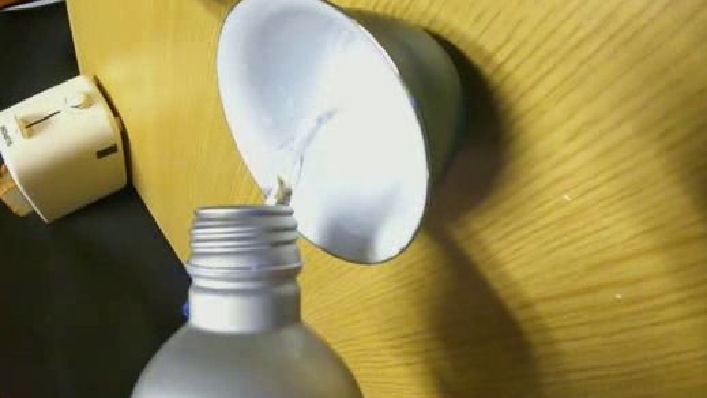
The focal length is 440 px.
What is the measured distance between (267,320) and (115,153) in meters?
0.530

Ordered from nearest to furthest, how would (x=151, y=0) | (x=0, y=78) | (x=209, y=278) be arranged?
(x=209, y=278) < (x=151, y=0) < (x=0, y=78)

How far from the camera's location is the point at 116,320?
48.7cm

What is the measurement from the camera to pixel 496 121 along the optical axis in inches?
5.30

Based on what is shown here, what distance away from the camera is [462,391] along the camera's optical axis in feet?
0.716

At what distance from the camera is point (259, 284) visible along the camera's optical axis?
8.7cm

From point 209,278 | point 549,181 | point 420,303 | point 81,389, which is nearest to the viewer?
point 209,278

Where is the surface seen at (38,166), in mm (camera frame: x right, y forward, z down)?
(-374, 425, -53)

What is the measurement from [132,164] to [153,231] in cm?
12.1

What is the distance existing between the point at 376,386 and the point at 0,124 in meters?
0.553

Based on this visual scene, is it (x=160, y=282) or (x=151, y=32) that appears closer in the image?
(x=151, y=32)

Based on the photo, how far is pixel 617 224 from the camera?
0.116m

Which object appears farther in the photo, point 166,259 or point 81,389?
point 166,259

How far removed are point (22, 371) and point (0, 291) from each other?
0.133 metres

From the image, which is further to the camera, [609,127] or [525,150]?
[525,150]

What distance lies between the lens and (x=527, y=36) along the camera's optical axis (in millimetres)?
110

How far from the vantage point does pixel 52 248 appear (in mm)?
501

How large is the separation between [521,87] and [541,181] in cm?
3.4

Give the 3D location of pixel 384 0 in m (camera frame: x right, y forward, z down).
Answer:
(0.015, 0.139, -0.078)

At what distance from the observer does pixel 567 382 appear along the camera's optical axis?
0.155 meters

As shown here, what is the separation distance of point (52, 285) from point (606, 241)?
604 millimetres

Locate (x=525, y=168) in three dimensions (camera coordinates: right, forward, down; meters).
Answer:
(0.057, 0.135, -0.012)

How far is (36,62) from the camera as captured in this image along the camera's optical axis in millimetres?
563
